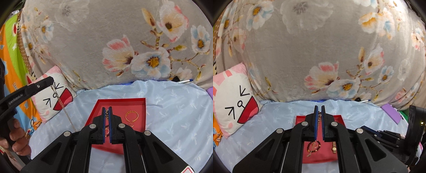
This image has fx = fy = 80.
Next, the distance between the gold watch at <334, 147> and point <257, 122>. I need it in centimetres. 41.7
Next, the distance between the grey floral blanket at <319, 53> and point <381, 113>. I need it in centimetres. 63.8
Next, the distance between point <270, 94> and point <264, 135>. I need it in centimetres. 27.0
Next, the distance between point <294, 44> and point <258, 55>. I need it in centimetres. 20.3
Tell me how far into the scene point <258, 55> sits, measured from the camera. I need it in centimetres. 30.5
